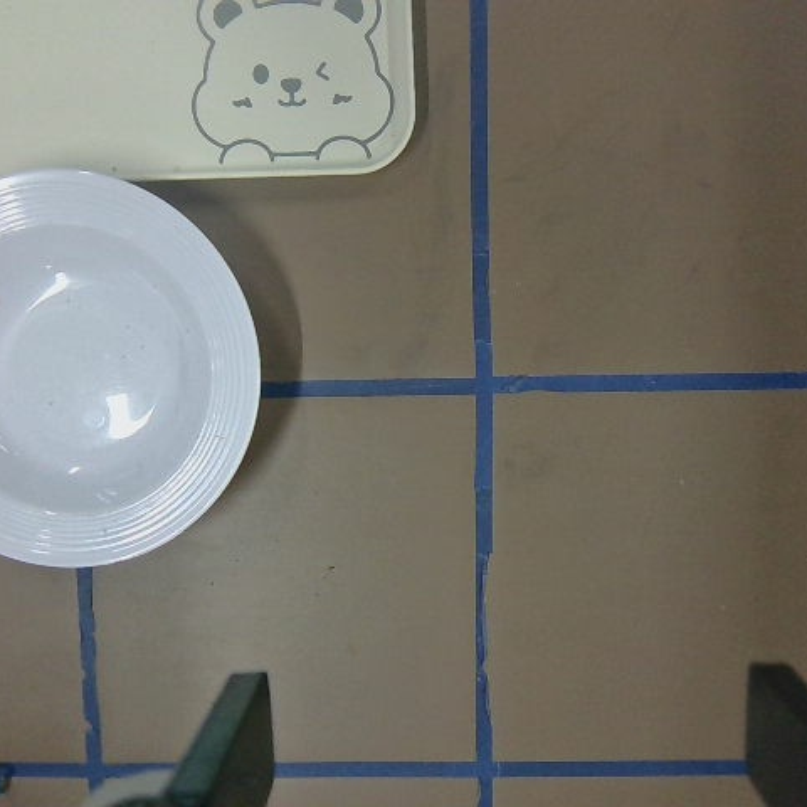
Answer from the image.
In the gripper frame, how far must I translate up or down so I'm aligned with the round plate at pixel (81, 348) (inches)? 2.2 inches up
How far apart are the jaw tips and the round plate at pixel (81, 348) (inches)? 15.3 inches
